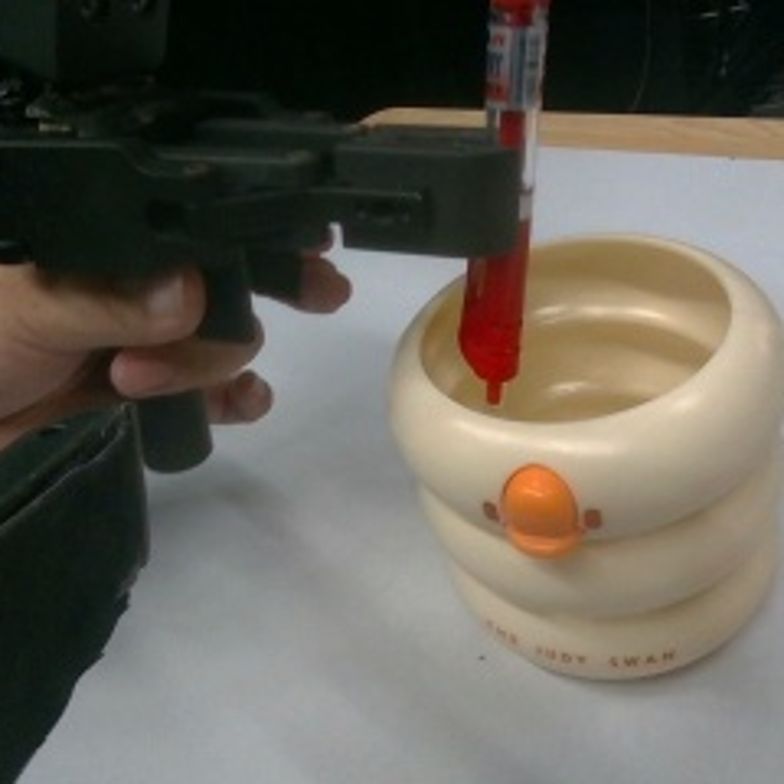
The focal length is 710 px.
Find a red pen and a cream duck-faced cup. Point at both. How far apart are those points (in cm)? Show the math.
Red pen: at (494, 282), depth ~ 16.7 cm
Cream duck-faced cup: at (602, 481), depth ~ 14.9 cm
Difference across the image ~ 4.9 cm
Depth difference = 16.7 - 14.9 = 1.8 cm
Straight-line distance = sqrt(difference across the image**2 + depth difference**2) = sqrt(4.9**2 + 1.8**2) = 5.2 cm
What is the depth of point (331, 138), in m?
0.167
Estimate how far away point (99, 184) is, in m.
0.153
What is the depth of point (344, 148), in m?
0.151
